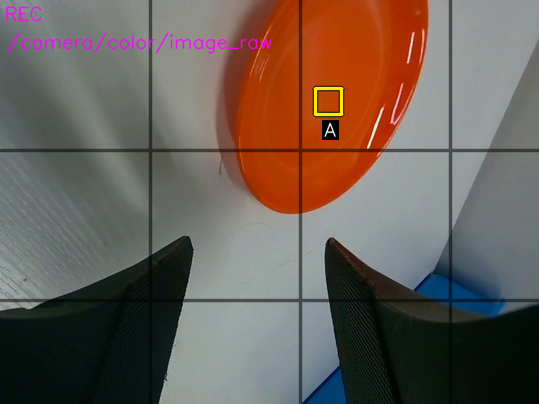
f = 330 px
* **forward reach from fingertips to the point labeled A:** 0.088 m
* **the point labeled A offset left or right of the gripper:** 0.040 m to the right
